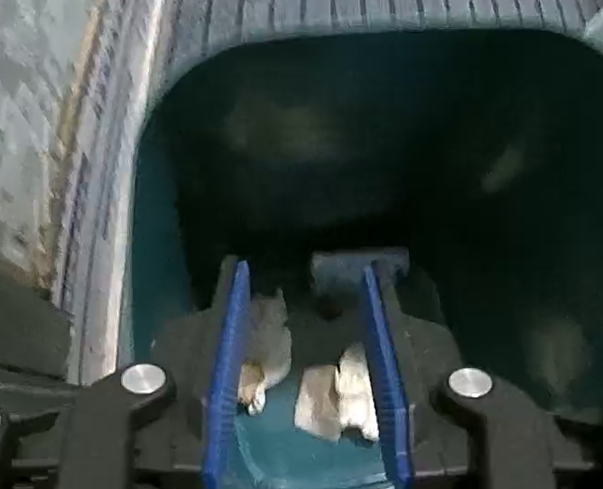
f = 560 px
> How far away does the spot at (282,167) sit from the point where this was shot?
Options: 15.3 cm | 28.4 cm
28.4 cm
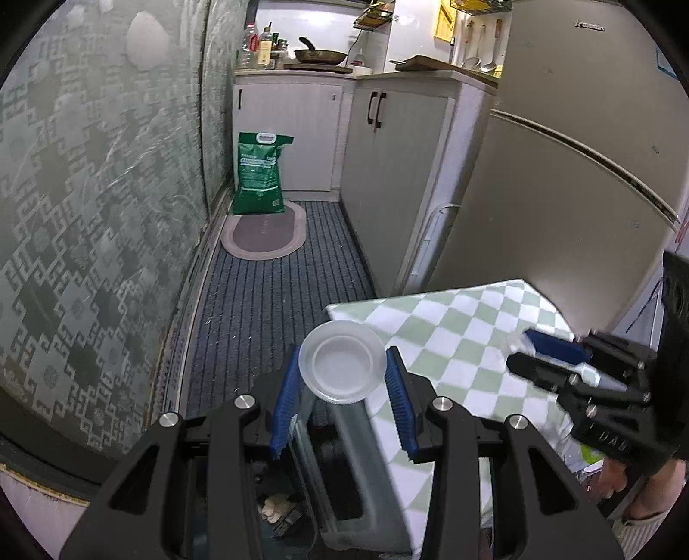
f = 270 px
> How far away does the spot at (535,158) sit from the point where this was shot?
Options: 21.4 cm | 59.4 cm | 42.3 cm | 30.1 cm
30.1 cm
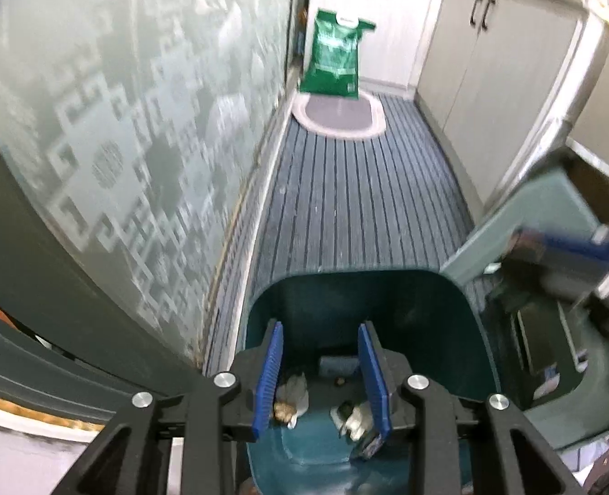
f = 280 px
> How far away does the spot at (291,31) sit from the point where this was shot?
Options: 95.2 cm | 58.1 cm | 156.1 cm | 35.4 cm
95.2 cm
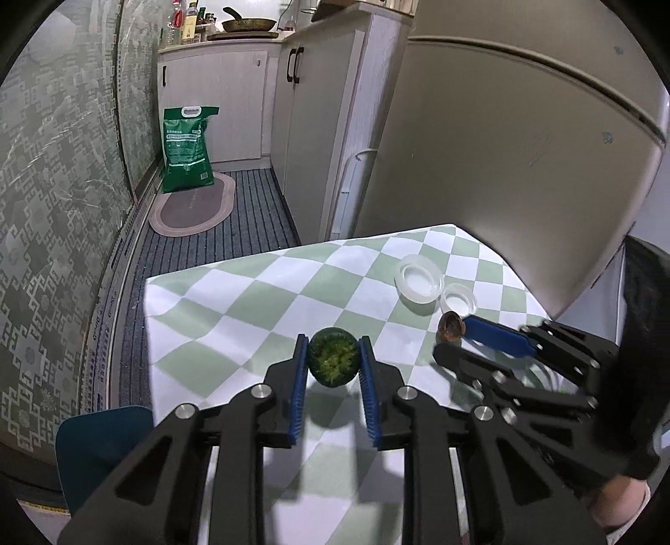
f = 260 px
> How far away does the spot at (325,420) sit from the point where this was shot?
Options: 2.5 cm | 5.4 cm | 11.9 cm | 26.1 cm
11.9 cm
